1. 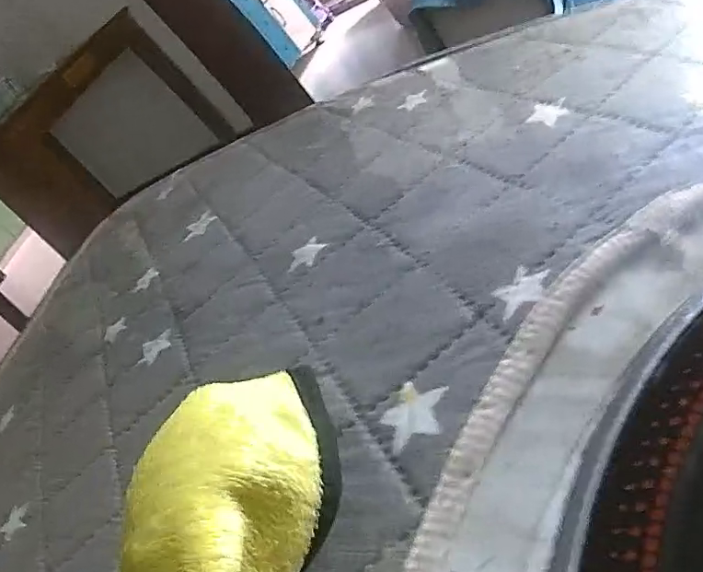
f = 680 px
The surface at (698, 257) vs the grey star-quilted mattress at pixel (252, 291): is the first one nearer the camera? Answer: Yes.
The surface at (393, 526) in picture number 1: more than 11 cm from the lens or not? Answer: Yes.
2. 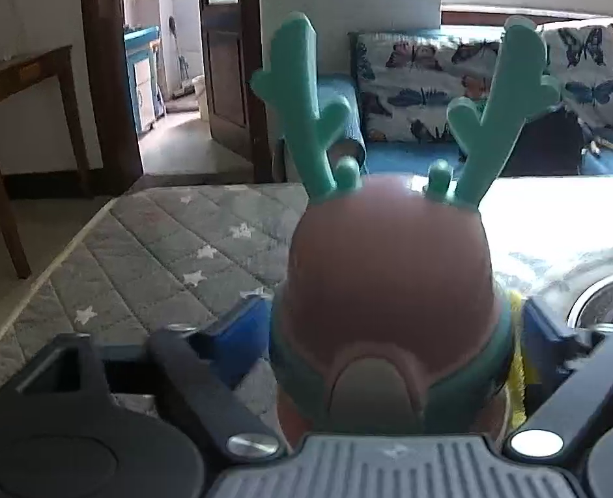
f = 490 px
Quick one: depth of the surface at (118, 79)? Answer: 214.1 cm.
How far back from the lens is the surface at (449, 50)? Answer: 165.0 cm.
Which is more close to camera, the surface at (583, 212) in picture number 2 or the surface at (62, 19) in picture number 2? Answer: The surface at (583, 212) in picture number 2.
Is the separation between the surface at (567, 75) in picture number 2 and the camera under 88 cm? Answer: No.
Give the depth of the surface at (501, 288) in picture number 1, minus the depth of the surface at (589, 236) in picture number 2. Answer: -18.0 cm.
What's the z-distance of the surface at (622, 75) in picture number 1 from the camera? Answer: 30.9 cm.
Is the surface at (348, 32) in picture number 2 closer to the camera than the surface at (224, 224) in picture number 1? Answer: No.
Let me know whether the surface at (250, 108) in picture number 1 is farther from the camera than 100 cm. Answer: Yes.
